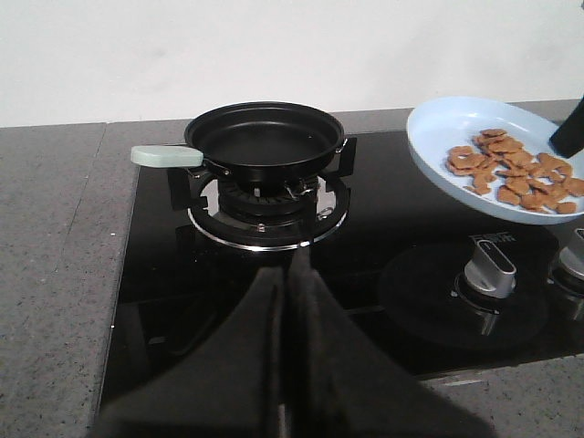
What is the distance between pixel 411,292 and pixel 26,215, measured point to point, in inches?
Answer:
Around 15.7 inches.
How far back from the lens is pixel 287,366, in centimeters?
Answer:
Close to 9.4 centimeters.
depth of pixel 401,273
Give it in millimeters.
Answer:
Approximately 412 millimeters.
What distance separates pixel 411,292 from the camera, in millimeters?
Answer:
391 millimeters from the camera.
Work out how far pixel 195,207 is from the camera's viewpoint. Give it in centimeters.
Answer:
It's about 46.7 centimeters away.
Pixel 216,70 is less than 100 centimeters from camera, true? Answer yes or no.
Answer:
yes
